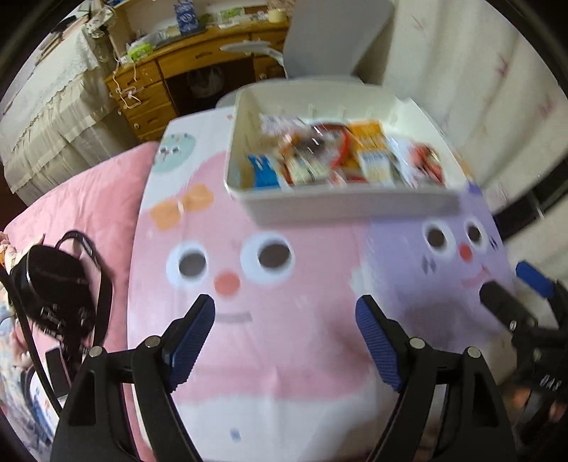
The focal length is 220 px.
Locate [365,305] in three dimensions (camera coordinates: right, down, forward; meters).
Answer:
(0.041, 0.032, 0.099)

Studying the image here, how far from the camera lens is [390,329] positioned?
3.11 inches

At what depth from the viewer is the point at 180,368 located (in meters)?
0.07

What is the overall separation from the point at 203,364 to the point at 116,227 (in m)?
0.46

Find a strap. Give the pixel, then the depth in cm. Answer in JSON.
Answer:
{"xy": [105, 302], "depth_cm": 36.6}

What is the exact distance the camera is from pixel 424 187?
0.673 feet

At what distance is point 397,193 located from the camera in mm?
216

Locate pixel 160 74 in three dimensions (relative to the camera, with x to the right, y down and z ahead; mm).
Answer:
(-640, -872, 763)

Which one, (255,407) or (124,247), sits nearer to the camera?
(255,407)

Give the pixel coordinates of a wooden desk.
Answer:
(185, 75)

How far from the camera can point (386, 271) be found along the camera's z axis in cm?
26.0

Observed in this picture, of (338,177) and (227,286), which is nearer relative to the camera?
(338,177)

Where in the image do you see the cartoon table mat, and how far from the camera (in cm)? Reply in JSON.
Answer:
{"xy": [284, 284], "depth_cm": 26.1}

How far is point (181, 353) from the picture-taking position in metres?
0.07

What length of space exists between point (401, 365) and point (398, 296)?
0.21m

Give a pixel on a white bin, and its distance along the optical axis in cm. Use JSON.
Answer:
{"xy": [341, 204], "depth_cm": 23.8}

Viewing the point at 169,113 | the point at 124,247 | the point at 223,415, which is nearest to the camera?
the point at 223,415

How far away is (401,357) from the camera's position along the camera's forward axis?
0.209 ft

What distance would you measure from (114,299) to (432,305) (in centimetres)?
61.8

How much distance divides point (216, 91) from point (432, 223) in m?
1.52

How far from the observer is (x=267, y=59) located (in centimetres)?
82.9
